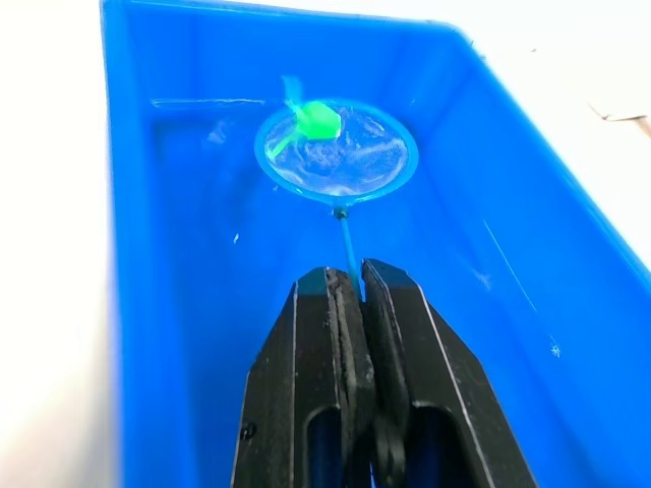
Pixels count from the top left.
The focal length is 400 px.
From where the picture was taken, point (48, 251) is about 16.6 centimetres away.
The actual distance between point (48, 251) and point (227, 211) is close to 7.6 centimetres.
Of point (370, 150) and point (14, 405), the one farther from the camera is point (370, 150).
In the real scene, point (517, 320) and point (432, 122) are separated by 12.2 centimetres, point to point.
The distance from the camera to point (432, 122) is 23.7 centimetres.
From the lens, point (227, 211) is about 18.7 centimetres away.
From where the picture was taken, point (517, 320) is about 19.1 centimetres away.
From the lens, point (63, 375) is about 14.1 centimetres away.
